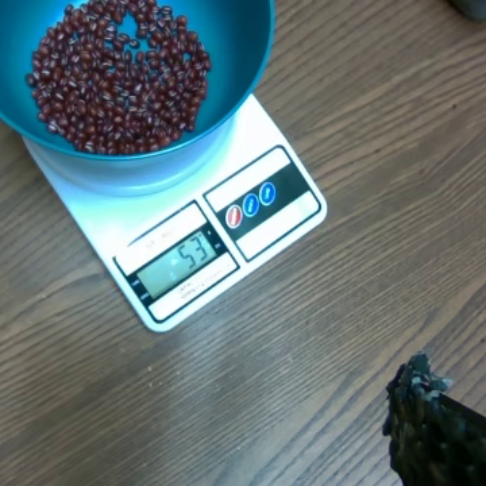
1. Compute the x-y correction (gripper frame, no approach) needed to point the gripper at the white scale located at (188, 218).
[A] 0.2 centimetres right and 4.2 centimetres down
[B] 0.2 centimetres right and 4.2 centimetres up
[A]
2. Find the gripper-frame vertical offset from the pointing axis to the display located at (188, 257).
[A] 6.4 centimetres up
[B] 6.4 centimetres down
[B]
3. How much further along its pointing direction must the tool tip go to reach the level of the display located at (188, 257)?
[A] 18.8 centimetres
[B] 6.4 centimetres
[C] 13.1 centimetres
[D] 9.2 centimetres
[A]
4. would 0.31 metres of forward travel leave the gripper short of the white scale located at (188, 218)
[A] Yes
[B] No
[B]
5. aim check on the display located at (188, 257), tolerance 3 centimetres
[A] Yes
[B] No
[B]
